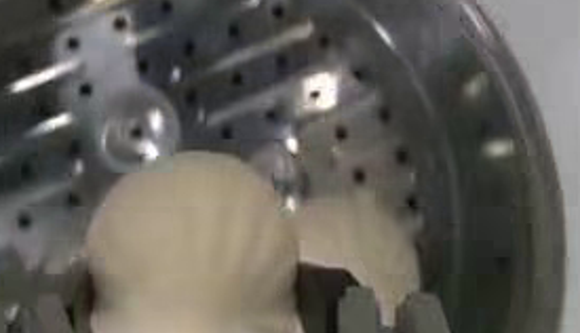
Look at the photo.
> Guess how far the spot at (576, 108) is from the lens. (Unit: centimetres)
approximately 55.8 centimetres
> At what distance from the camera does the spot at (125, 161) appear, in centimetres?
approximately 32.5 centimetres
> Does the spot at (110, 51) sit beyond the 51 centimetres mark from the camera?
no
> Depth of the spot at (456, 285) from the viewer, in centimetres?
approximately 34.0 centimetres
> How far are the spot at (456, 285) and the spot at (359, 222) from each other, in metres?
approximately 0.054 metres
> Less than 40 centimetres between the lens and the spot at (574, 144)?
no
